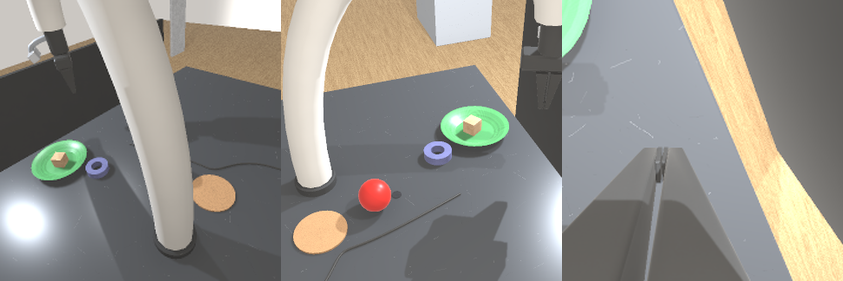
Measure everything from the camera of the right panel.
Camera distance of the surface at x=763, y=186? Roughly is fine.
138 cm
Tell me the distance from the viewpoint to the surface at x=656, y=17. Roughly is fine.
24 cm
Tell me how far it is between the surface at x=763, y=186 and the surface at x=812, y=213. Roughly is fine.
32 cm
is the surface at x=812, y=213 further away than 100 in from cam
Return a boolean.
false
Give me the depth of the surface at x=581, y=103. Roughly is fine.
27 cm
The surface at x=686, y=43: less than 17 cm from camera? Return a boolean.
false
